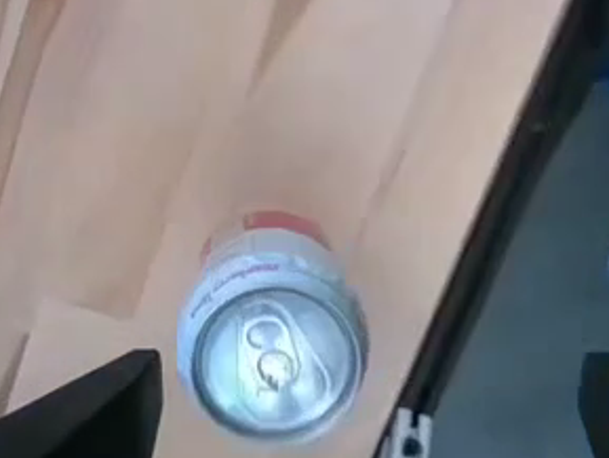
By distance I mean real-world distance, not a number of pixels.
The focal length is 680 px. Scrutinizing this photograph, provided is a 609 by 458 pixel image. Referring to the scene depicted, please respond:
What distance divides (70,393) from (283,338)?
130 millimetres

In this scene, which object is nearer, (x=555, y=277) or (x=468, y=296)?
(x=468, y=296)

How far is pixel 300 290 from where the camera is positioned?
0.705ft

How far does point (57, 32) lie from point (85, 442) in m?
0.271

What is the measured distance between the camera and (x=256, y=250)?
23.3cm

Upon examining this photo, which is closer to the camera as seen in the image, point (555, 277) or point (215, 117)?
point (215, 117)

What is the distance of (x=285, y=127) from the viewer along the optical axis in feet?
1.064

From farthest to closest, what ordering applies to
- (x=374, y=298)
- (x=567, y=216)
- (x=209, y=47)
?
1. (x=567, y=216)
2. (x=374, y=298)
3. (x=209, y=47)

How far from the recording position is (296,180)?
1.080ft

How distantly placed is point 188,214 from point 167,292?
40mm

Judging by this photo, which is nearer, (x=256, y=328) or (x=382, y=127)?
(x=256, y=328)

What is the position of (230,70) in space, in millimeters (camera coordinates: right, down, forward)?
(-34, -72, 318)

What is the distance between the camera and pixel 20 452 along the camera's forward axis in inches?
2.72

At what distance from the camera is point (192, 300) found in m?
0.225

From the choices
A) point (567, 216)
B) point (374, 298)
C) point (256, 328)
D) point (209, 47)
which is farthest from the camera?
point (567, 216)

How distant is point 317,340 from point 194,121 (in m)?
0.146

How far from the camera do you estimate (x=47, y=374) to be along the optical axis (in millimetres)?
337

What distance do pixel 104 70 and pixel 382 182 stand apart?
0.139 metres

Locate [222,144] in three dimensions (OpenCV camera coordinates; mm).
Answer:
(-38, -39, 324)

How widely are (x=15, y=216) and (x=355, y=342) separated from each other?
0.189 m

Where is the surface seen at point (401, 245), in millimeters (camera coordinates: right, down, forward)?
(48, 9, 338)

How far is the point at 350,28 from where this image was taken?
1.045 ft

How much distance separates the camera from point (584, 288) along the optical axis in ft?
3.831
